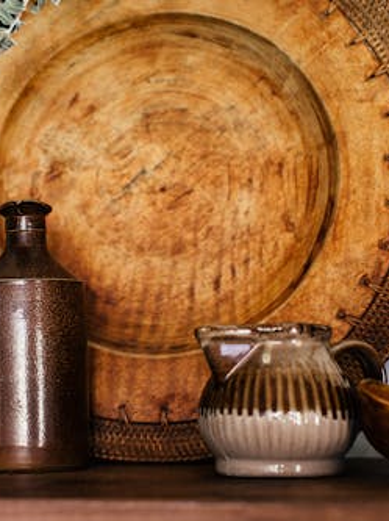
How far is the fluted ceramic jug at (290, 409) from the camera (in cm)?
72.8
